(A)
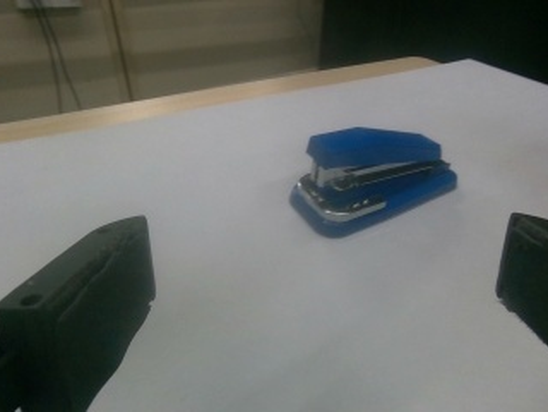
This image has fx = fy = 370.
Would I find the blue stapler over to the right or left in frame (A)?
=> Right.
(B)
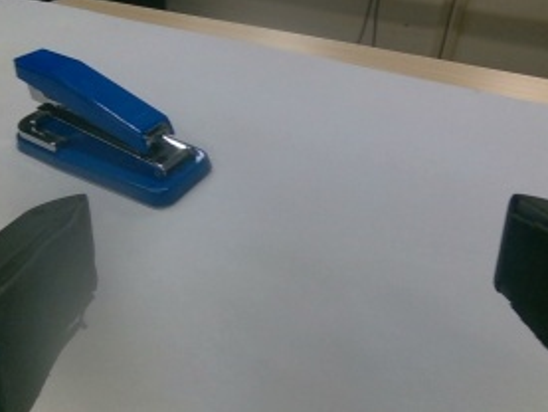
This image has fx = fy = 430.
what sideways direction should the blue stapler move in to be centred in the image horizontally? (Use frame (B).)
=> Right.
